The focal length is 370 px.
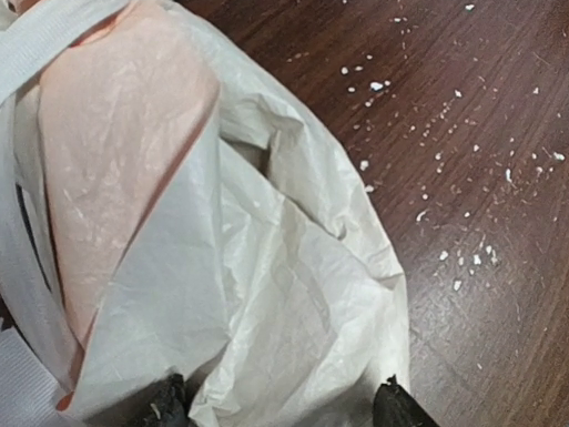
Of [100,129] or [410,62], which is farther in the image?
[410,62]

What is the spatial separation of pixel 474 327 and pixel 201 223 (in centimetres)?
11.6

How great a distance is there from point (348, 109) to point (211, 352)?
4.26 inches

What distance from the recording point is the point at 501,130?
16.1 cm

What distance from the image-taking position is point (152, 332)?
8.6 centimetres

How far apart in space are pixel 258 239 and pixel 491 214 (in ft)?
0.35

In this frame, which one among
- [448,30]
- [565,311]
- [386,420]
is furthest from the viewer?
[448,30]

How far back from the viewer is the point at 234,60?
0.11 meters

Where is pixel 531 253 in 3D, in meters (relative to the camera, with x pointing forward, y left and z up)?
(0.146, -0.115, -0.019)

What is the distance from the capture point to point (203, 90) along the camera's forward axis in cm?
8.7

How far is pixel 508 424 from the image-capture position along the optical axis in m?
0.12

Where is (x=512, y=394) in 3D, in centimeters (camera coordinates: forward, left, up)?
(12.8, -9.9, -7.8)

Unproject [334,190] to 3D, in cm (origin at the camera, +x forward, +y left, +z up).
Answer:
(11.8, -1.6, 0.7)

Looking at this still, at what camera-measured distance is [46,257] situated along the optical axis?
0.298 ft

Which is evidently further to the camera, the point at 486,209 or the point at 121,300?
the point at 486,209

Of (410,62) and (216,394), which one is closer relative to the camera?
(216,394)

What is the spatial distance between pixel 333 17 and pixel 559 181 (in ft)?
0.47

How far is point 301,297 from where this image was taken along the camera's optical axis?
10.3cm

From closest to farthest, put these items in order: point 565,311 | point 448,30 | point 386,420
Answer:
point 386,420, point 565,311, point 448,30

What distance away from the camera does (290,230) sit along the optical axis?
0.372ft

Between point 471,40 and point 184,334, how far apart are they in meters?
0.20

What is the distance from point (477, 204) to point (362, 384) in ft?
0.32

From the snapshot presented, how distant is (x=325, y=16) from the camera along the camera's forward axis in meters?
0.16
